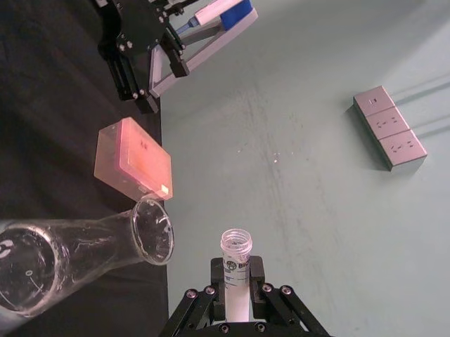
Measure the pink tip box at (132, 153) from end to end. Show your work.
Actual size ≈ 12.1 cm
Opposite edges: (132, 118), (133, 199)
Size in the image = √((133 − 132)² + (199 − 118)²) = 81 px
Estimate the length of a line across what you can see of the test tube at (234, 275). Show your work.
Actual size ≈ 1.3 cm
Opposite edges: (224, 275), (249, 275)
Size in the image = 249 − 224 = 25 px
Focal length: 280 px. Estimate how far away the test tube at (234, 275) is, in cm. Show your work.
Depth = focal length × actual size ÷ size in the image = 280 × 1.3 ÷ 25 = 14.6 cm
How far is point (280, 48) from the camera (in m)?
1.06
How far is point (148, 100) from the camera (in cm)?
27.6
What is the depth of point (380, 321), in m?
0.60
